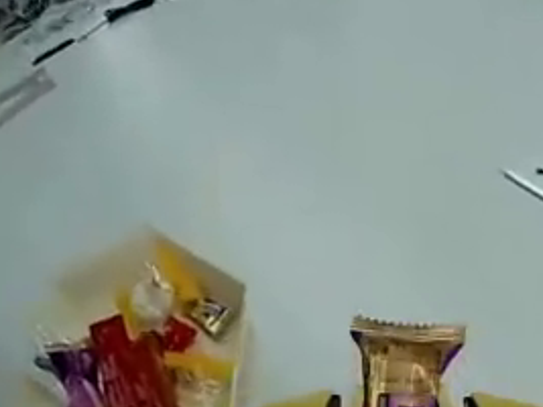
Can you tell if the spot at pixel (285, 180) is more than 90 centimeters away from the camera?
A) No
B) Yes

A)

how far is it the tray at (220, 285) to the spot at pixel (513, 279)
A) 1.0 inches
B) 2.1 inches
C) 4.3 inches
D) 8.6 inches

D)

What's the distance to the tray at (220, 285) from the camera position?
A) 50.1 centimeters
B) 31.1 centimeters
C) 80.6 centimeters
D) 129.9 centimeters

B)

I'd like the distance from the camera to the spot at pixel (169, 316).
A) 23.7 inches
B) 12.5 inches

B)

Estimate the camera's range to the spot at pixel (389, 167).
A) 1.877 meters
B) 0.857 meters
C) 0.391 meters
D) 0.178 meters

C)

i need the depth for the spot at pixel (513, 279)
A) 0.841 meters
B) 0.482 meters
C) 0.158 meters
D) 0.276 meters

D)

